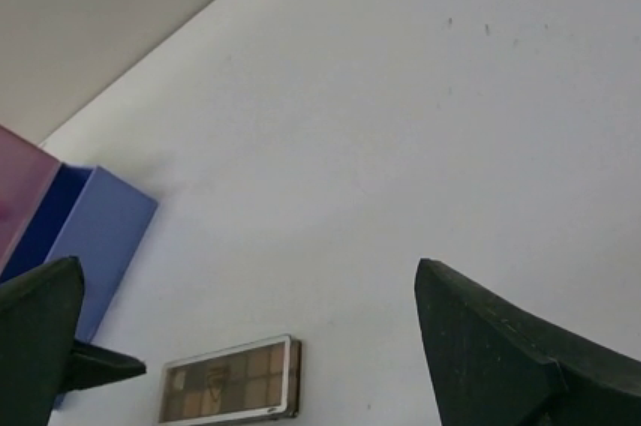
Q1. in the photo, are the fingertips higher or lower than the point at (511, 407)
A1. higher

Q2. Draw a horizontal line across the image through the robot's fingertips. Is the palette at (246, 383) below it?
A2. yes

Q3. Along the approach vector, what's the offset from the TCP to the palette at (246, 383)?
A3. 7.9 centimetres

